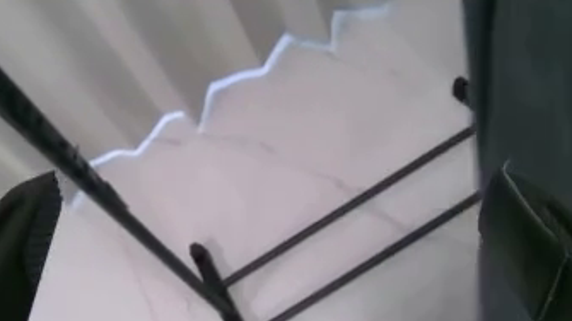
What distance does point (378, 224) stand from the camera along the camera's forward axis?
1.207m

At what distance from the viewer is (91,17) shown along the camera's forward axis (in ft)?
4.167

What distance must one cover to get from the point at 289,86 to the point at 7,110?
3.208 ft

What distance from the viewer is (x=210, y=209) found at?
135.7 cm

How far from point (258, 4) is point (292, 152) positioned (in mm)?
399

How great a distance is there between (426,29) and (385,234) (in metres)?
0.600

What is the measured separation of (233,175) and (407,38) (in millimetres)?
572

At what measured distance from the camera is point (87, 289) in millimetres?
1311

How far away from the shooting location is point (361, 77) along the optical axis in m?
1.468

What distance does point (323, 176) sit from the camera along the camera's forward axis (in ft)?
4.334

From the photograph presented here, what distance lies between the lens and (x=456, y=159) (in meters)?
1.254

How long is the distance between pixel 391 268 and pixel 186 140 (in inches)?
26.18

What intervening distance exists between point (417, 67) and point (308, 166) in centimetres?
37.4

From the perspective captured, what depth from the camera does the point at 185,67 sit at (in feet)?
4.836

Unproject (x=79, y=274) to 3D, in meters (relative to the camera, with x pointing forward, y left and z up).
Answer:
(1.345, 0.522, -0.286)

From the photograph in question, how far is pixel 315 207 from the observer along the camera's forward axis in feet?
4.195

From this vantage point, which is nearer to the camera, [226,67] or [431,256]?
[431,256]

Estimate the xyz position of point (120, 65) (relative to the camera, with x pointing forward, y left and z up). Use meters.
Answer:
(1.392, 0.419, 0.239)

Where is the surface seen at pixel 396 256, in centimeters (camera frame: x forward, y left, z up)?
(115.4, -22.3, -19.8)

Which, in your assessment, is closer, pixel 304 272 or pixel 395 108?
pixel 304 272

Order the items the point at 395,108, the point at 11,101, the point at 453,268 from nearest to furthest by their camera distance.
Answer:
the point at 11,101 < the point at 453,268 < the point at 395,108

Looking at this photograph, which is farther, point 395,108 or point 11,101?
point 395,108

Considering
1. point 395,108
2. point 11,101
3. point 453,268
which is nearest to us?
point 11,101
